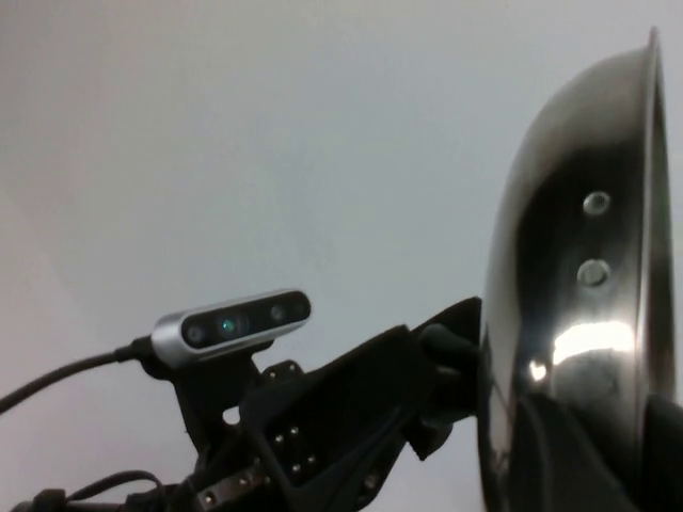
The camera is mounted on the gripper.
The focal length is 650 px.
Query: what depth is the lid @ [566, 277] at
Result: 120 mm
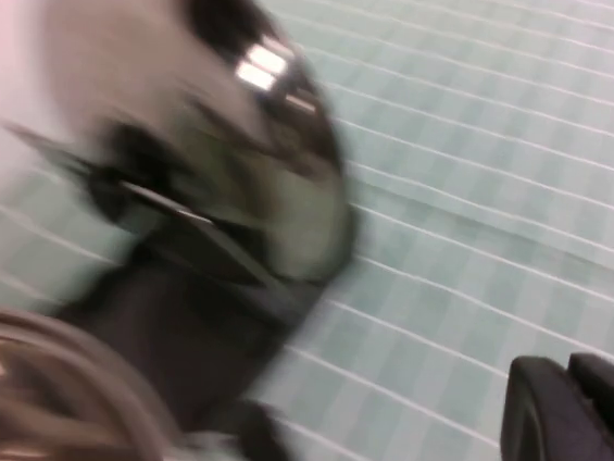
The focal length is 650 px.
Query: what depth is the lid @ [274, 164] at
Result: 330 mm
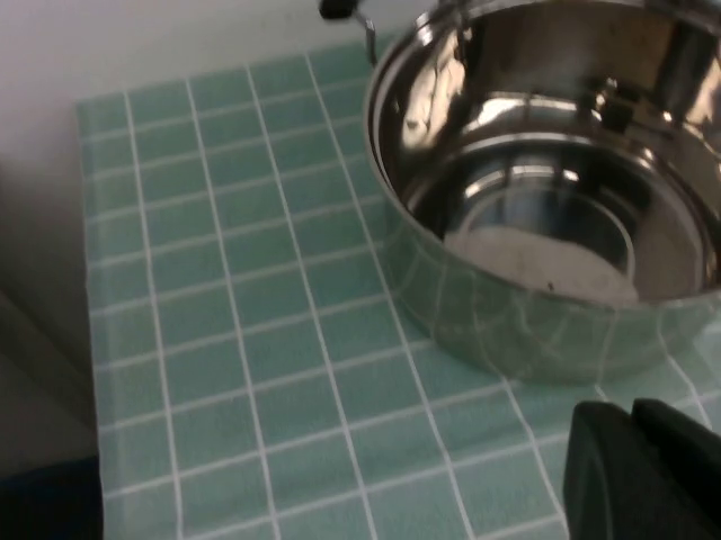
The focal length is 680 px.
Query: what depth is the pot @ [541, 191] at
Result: 470 mm
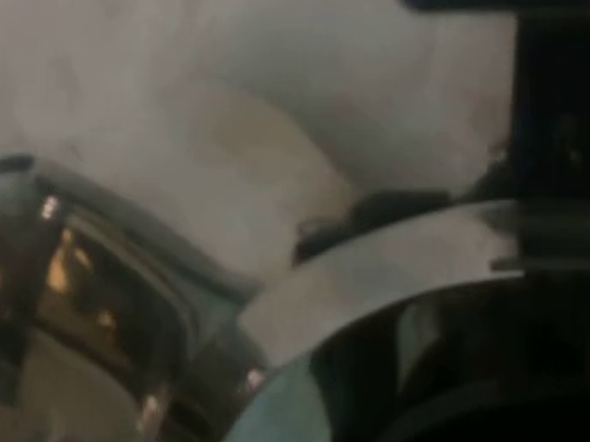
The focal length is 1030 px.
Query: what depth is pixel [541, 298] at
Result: 114 mm
